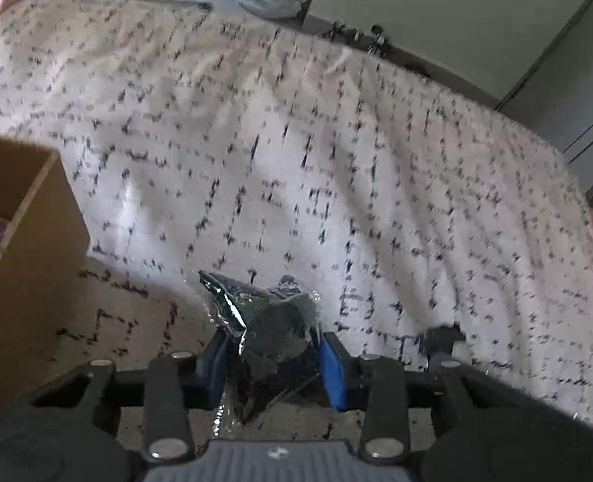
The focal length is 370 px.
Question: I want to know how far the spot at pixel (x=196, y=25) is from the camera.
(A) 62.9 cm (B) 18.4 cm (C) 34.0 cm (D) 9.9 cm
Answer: C

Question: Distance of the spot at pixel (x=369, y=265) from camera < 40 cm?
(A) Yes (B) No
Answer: A

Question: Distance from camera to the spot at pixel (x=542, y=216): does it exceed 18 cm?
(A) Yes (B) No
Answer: A

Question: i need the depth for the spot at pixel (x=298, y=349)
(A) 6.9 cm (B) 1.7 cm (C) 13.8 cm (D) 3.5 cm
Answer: C

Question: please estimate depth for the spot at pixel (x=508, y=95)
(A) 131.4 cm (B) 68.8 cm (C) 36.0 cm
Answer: A

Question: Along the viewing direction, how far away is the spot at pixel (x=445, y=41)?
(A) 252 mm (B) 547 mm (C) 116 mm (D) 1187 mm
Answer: D

